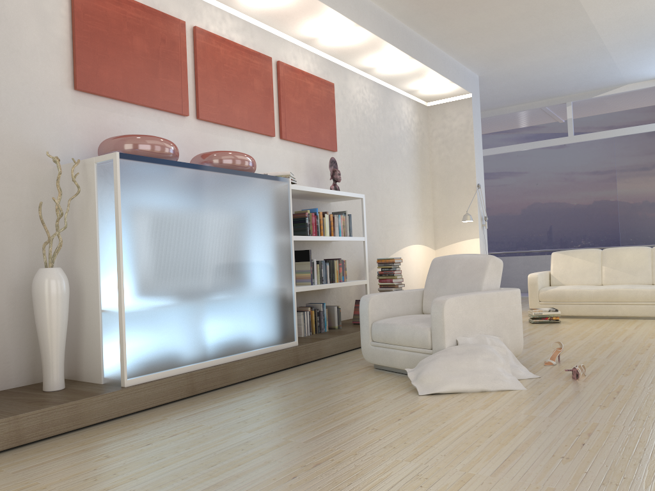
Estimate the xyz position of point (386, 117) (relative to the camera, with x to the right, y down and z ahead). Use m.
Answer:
(0.80, -1.72, 7.66)

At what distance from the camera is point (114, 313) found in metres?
3.40

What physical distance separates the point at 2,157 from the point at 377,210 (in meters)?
4.65

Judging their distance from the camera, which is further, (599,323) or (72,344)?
(599,323)

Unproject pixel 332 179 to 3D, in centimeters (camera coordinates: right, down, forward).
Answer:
(5, -75, 649)

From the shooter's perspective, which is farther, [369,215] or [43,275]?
[369,215]

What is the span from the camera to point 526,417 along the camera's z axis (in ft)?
9.57

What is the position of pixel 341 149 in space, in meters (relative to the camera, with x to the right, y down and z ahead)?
(0.16, -1.13, 6.68)

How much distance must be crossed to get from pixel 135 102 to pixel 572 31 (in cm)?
555

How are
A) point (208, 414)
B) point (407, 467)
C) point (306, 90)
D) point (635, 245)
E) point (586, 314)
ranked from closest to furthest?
1. point (407, 467)
2. point (208, 414)
3. point (306, 90)
4. point (586, 314)
5. point (635, 245)

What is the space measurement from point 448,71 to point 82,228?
5.67 m

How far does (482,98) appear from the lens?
9.93 m

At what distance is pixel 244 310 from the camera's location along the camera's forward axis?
4.21m

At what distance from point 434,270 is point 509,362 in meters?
1.05

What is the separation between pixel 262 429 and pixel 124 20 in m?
3.17

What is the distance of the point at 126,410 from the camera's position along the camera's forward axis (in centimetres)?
330

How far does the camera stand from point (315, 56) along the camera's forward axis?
6.34 meters

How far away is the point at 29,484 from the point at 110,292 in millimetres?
1316

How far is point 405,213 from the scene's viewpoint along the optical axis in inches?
314

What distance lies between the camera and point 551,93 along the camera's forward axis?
388 inches

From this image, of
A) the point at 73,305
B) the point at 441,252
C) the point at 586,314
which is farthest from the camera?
the point at 441,252

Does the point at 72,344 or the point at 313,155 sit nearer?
the point at 72,344

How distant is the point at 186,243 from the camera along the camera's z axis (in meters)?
3.78
